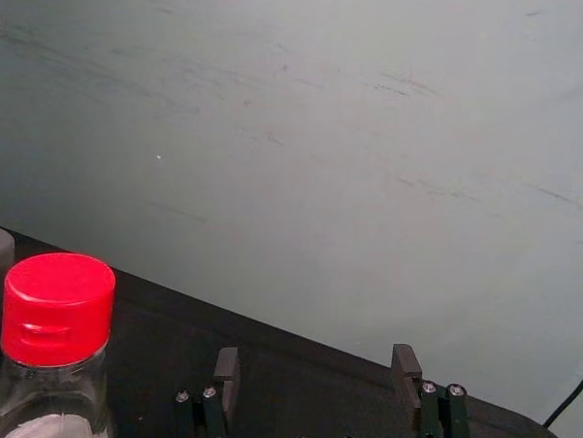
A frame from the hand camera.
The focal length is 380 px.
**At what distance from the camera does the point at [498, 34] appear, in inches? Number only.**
21

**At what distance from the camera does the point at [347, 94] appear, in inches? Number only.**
23

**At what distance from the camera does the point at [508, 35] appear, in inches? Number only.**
21

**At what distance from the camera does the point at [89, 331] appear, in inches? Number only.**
4

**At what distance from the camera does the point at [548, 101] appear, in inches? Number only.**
22

